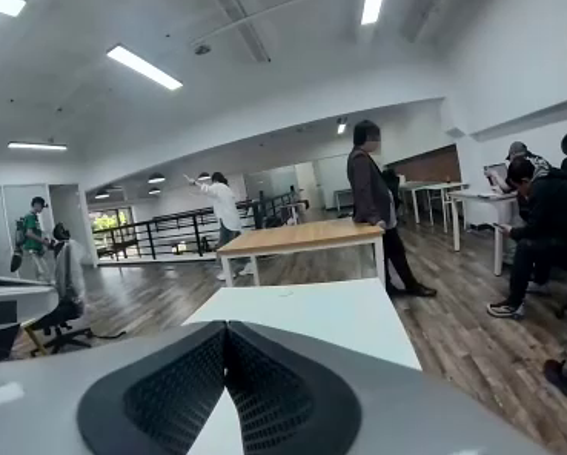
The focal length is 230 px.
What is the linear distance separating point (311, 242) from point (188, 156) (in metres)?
3.02

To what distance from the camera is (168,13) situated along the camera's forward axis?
1728 millimetres

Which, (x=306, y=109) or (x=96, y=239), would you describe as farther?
(x=96, y=239)

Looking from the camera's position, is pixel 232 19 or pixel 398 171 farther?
pixel 398 171

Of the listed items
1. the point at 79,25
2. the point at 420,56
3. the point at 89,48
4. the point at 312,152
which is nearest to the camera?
the point at 79,25

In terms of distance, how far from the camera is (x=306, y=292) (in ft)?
2.47

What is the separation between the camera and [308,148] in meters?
4.57

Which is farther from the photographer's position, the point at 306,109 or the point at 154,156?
the point at 154,156

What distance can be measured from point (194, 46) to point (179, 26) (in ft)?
1.40

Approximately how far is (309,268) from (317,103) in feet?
7.33

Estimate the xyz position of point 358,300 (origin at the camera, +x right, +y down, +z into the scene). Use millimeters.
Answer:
(215, 205, 652)

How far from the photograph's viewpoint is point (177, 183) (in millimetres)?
4318

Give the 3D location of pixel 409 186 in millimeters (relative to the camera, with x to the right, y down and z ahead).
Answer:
(2259, -682, 4000)

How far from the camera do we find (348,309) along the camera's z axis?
61.8cm

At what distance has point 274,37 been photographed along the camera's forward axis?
8.353 ft

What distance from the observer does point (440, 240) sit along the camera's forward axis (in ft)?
9.76

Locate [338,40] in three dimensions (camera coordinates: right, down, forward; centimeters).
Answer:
(92.5, -263.5, 279.6)

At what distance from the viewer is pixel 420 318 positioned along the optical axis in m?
1.56

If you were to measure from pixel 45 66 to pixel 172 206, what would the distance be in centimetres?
350.2

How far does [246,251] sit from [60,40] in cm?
321.3

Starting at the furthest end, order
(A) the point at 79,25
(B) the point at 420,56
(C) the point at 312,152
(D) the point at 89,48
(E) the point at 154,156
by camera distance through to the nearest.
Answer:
(C) the point at 312,152
(E) the point at 154,156
(B) the point at 420,56
(D) the point at 89,48
(A) the point at 79,25

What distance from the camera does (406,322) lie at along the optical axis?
1567mm

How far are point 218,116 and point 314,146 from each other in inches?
79.99
